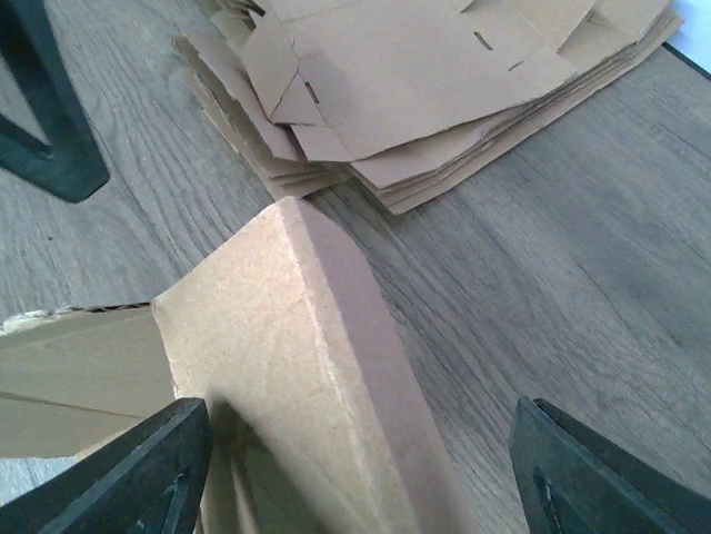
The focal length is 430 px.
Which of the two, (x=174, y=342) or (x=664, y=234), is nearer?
(x=174, y=342)

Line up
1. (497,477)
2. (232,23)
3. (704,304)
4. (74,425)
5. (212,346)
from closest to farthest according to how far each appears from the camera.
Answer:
(212,346)
(74,425)
(497,477)
(704,304)
(232,23)

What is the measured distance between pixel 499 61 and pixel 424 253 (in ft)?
0.670

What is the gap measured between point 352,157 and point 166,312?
0.837 feet

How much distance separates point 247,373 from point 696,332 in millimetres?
365

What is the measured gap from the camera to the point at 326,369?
0.080 m

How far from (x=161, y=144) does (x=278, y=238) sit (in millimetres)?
339

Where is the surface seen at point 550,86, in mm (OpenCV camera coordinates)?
(169, -154, 368)

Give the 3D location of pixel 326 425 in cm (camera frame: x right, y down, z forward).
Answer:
(-0.5, 2.9, 7.9)

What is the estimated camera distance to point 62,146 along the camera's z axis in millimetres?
120

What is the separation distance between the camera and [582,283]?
13.27 inches

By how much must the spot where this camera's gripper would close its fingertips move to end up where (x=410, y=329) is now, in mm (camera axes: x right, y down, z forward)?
(40, 12, 224)

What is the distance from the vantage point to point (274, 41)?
340 mm

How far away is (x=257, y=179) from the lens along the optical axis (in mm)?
366

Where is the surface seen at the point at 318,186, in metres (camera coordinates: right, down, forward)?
(-0.029, -0.066, 0.354)

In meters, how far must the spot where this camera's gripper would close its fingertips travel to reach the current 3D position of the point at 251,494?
0.026

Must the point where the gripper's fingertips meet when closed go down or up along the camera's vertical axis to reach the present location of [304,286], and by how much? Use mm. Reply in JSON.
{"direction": "up", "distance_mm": 31}

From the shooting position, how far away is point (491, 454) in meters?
0.287

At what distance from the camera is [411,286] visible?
1.089ft

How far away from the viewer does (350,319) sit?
91 millimetres

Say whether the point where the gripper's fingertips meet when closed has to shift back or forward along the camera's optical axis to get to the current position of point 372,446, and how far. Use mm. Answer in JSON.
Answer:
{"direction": "back", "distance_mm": 20}

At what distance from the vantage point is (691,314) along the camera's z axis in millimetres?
329

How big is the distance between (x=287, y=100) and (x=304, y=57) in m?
0.071

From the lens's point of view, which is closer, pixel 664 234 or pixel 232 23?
pixel 664 234

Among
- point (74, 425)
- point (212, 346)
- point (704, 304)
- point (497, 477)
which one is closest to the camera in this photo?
point (212, 346)

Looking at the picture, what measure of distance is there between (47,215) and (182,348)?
1.066 ft

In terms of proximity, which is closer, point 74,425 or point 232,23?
point 74,425
